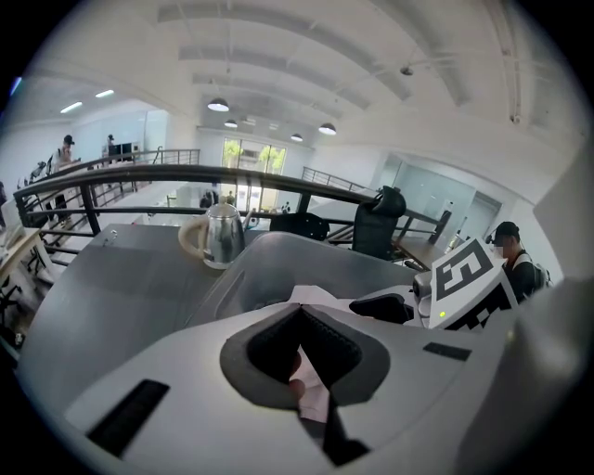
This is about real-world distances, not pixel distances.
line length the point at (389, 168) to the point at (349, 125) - 2.14 m.
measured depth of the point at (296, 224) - 0.70 m.
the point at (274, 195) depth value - 7.60 m.
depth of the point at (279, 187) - 0.73 m.
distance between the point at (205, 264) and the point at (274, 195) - 7.61 m.
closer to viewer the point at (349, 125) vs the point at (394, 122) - The point at (394, 122).
